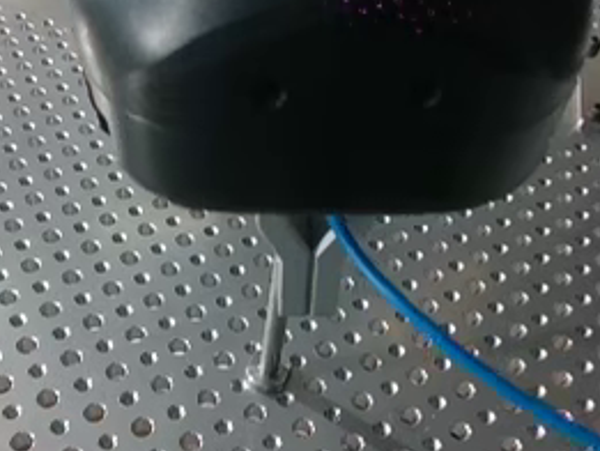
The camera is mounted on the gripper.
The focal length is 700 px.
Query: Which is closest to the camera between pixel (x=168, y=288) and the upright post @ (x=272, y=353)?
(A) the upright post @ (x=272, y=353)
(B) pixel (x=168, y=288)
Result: (A)
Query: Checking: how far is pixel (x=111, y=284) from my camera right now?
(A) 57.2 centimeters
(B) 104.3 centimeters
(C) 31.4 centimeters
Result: (C)
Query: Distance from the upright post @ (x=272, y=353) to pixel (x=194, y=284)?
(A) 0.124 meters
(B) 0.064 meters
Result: (B)
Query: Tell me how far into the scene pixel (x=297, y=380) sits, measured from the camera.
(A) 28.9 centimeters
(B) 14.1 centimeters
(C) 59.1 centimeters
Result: (A)
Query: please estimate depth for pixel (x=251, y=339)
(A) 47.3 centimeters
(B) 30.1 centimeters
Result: (B)
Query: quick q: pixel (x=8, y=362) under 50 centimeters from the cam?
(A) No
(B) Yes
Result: (B)
